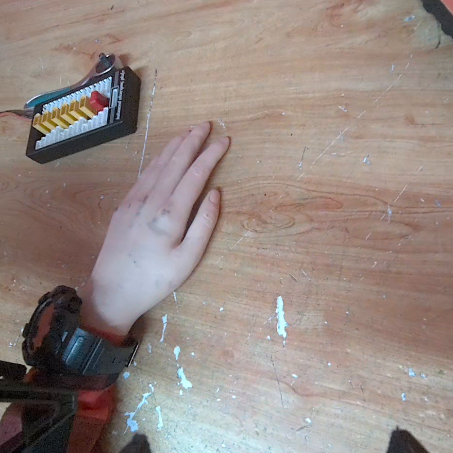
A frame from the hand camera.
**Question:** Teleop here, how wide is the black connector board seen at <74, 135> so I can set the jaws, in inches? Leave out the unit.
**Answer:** 2.6

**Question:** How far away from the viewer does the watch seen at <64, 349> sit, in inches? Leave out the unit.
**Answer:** 8.9

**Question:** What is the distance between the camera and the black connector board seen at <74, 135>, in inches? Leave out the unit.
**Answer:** 13.9

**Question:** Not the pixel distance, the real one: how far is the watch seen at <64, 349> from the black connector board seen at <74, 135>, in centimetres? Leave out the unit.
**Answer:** 23.6

